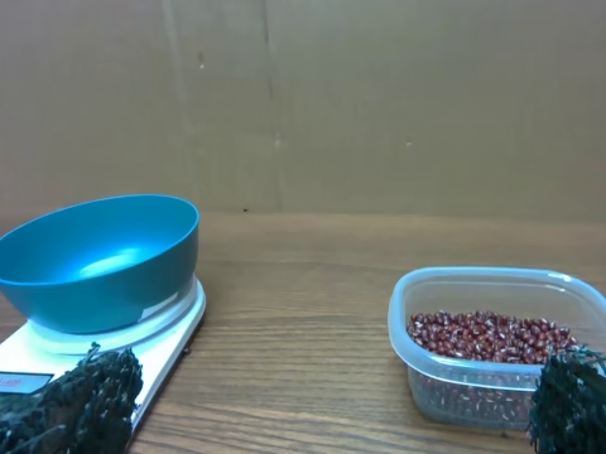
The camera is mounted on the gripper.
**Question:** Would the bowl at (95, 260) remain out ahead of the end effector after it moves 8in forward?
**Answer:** Yes

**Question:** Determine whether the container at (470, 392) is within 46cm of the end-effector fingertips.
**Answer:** Yes

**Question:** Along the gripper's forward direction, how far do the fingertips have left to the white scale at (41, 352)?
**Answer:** Approx. 18.8cm.

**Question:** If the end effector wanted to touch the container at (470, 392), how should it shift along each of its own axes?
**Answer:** The gripper should go 7.9cm right, 13.0cm down and 11.7cm forward.

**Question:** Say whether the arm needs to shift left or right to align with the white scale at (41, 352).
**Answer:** For the white scale at (41, 352), it's left.

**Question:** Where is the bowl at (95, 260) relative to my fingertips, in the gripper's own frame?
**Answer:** The hand-frame displacement from the fingertips to the bowl at (95, 260) is 25.7cm left, 13.6cm down and 29.3cm forward.

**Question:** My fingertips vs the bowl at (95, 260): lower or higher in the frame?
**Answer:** The fingertips are lower in the frame.

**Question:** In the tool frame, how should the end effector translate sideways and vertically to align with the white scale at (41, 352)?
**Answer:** You'd move 25.0cm left and 16.4cm down.

